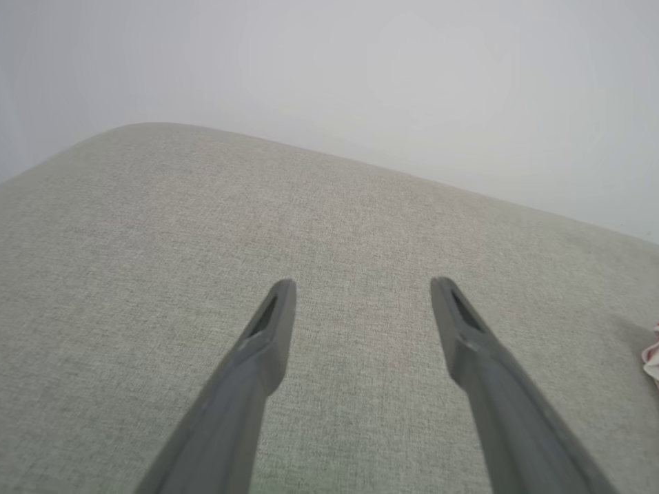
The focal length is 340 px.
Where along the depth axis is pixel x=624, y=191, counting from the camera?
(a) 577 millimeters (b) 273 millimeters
(a)
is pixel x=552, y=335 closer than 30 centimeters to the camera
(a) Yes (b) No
(a)
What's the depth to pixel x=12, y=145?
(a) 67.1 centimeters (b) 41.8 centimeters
(a)
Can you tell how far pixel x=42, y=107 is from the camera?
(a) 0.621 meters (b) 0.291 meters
(a)
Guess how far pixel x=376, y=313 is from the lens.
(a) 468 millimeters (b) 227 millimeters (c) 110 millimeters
(b)
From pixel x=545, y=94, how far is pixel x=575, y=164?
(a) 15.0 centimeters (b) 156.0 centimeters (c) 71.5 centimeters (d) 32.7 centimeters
(a)
